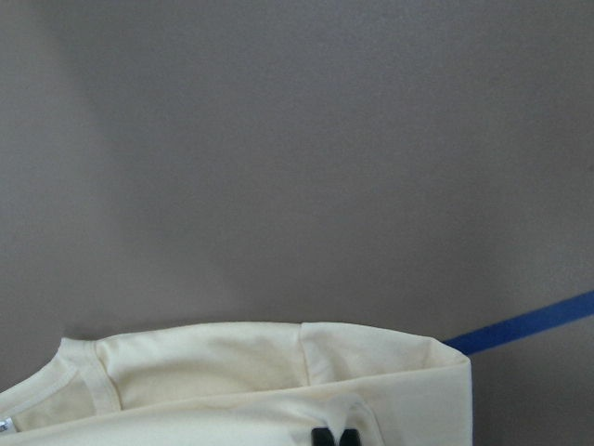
Which has the larger depth value, the surface at (x=538, y=367) or the surface at (x=100, y=400)?
Answer:
the surface at (x=100, y=400)
How far away does the surface at (x=371, y=33) sit from the point where this was shot? Roughly is fine.
Answer:
around 183 mm
Checking: how far is the surface at (x=279, y=48) from my camera right now? Roughly is fine.
Answer:
around 193 mm
From the camera, how far is the surface at (x=168, y=135)? Roughly is fine.
Answer:
around 210 mm
What's the range from the camera to the surface at (x=187, y=357)? Roughly is fine.
Answer:
around 218 mm
